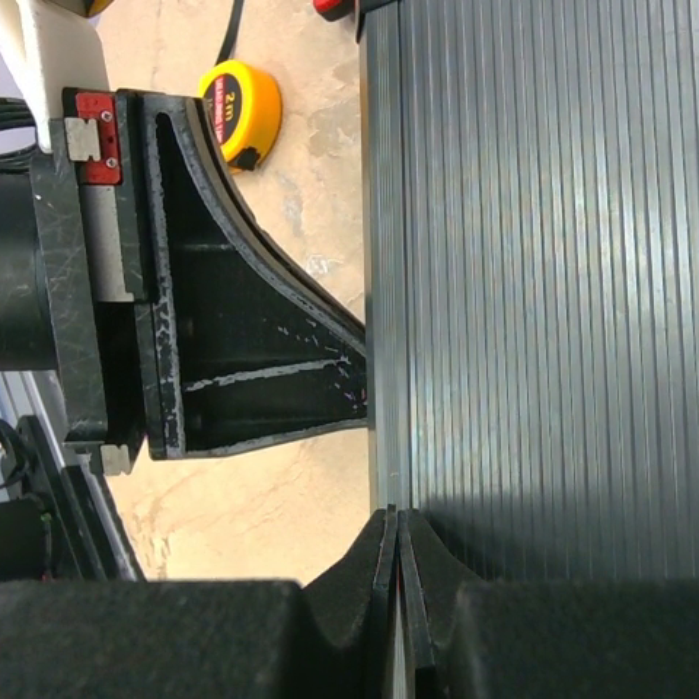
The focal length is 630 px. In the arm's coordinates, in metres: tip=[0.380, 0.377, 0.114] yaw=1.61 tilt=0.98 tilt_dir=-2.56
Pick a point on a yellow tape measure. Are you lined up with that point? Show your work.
Yellow tape measure: at (241, 95)
Where the gripper would land, going straight down: (402, 512)
Error right in the image: about -0.173 m
Error up in the image: about 0.184 m
Image right, in the arm's axes = (cos(yaw), sin(yaw)) = (cos(1.61), sin(1.61)) = (-0.039, 0.999)
Image up, in the arm's axes = (-sin(yaw), cos(yaw)) = (-0.999, -0.039)
Move = error right * image right + error up * image up = -0.173 * (-0.039, 0.999) + 0.184 * (-0.999, -0.039) = (-0.177, -0.180) m
Goal = tip + move = (0.380, 0.377) + (-0.177, -0.180) = (0.203, 0.197) m
Length of the move = sqrt((-0.177)^2 + (-0.180)^2) = 0.252 m
Lined up (within 0.02 m)? 0.252 >= 0.02, so no
